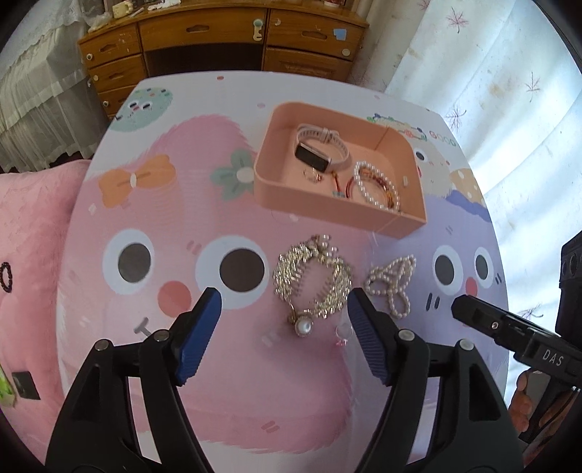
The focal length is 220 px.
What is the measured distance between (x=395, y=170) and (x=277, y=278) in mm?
209

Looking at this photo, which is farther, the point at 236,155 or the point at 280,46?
the point at 280,46

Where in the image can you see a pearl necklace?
(393,282)

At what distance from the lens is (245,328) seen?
181 mm

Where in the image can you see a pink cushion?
[29, 225]

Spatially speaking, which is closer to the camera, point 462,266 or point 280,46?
point 462,266

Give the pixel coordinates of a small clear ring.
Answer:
(343, 331)

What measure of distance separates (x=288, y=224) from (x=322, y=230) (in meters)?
0.036

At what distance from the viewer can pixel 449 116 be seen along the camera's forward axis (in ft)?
1.215

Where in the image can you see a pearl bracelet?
(378, 185)

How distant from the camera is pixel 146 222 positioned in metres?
0.203

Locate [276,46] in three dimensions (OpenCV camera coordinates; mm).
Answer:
(-29, -660, 609)

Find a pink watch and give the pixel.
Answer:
(320, 147)

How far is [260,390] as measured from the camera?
16.0 cm

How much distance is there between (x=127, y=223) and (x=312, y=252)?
19.9 cm

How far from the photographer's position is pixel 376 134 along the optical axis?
0.848ft

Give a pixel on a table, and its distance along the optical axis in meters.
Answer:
(145, 254), 0.191 meters

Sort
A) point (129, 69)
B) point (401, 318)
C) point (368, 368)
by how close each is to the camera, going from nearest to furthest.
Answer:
point (368, 368)
point (401, 318)
point (129, 69)

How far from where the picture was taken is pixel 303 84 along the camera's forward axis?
33.2cm

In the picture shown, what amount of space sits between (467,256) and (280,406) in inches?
12.26

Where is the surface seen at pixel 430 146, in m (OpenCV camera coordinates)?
(0.267, -0.151, 0.326)

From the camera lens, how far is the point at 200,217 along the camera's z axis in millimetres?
214

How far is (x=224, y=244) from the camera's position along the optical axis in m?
0.208
